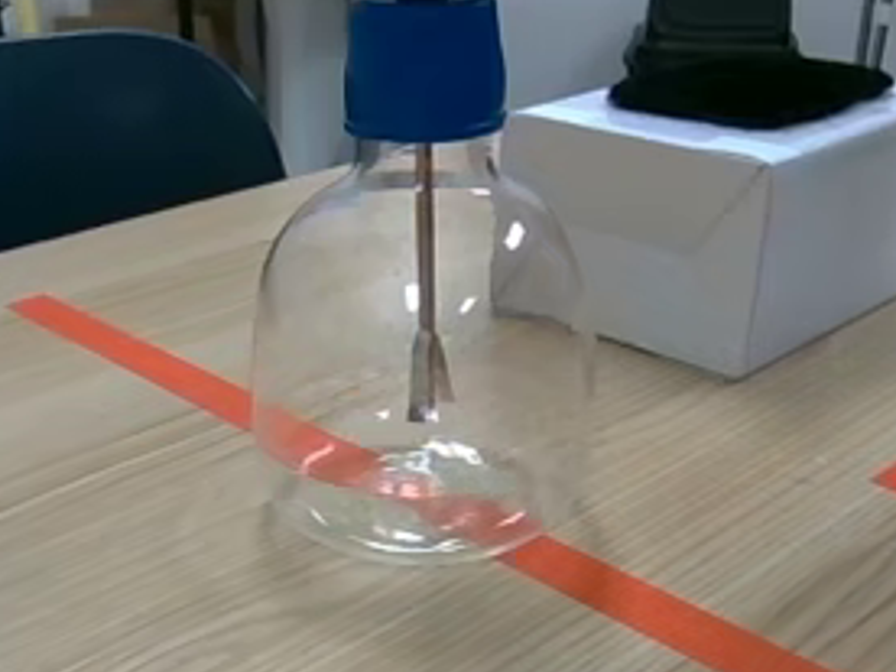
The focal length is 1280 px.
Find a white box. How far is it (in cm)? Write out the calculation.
Pixel: (732, 248)
Endpoints: (736, 130), (744, 373)
Span in pixels = √((744 − 736)² + (373 − 130)²) = 243 px
Real span ≈ 8.2 cm
Depth = focal length × real span / span in pixels = 1280 × 8.2 / 243 = 43.2 cm
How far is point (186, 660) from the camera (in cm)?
30.9
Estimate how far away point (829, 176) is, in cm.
43.6
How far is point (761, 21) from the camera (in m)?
2.350
